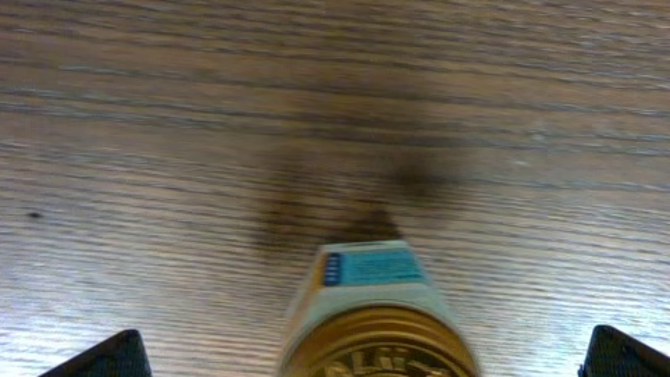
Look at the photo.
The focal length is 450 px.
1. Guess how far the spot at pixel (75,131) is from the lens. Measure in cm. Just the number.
12.3
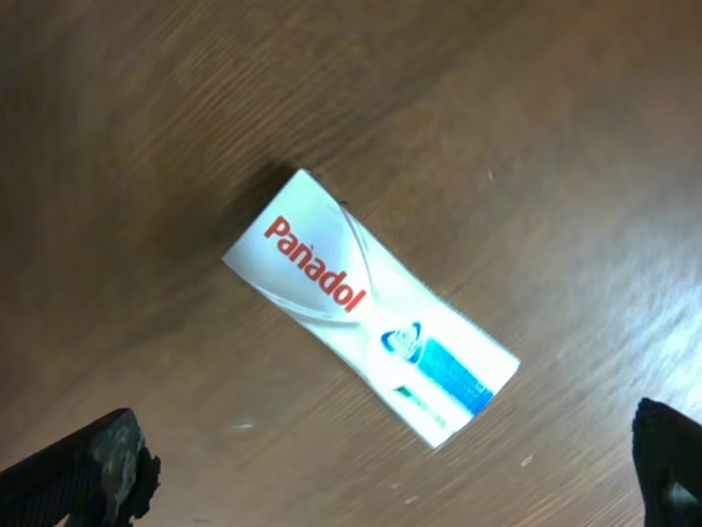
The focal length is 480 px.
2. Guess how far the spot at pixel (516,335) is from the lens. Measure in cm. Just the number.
21.9
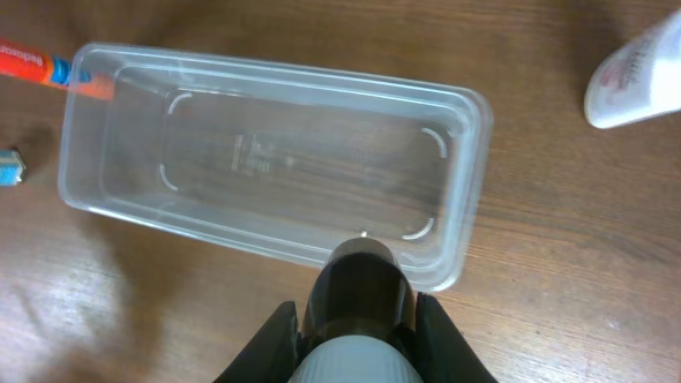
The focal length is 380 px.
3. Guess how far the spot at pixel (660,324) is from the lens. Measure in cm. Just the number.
30.4
